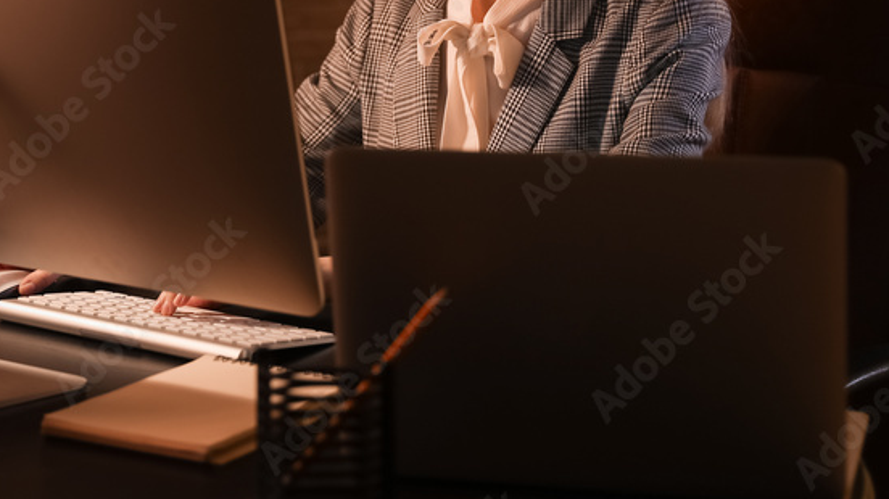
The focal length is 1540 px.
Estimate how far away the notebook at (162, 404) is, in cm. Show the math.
Edges: (48, 414), (253, 449)
Real size parallel to the image plane ~ 13.9 cm
Size in the image = sqrt((253 - 48)**2 + (449 - 414)**2) = 208 px
Depth = focal length * real size / size in the image = 1540 * 13.9 / 208 = 102.9 cm
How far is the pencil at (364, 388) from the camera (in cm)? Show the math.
Edges: (446, 288), (283, 486)
Real size parallel to the image plane ~ 13.9 cm
Size in the image = sqrt((446 - 283)**2 + (486 - 288)**2) = 256 px
Depth = focal length * real size / size in the image = 1540 * 13.9 / 256 = 83.6 cm
